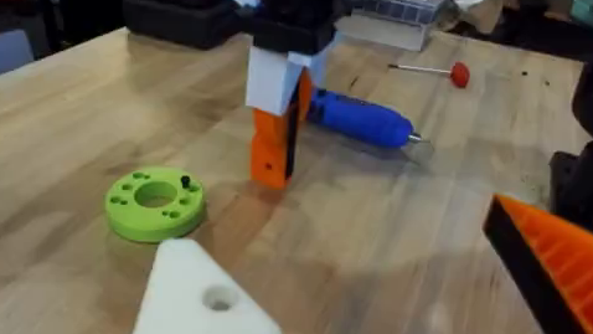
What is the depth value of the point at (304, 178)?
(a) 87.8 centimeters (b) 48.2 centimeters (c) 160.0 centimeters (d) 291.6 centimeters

(b)

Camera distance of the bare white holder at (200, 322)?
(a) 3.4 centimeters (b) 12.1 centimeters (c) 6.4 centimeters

(b)

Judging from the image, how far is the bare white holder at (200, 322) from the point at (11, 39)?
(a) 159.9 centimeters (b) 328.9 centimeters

(a)

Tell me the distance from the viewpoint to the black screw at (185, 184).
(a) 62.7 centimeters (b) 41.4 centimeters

(b)

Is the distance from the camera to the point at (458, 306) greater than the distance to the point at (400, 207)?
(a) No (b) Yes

(a)

